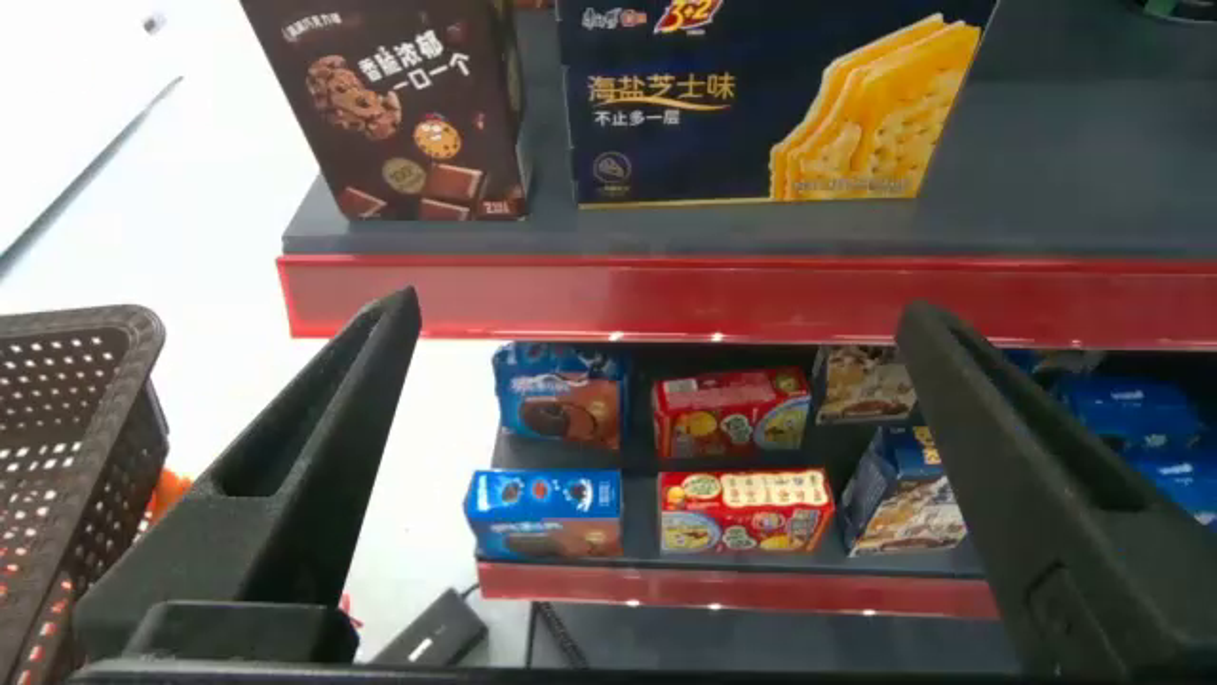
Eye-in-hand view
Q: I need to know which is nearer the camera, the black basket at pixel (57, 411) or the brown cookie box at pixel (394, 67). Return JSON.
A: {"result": "brown cookie box"}
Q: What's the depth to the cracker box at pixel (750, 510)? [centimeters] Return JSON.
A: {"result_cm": 52}
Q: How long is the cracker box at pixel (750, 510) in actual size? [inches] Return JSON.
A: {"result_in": 6}
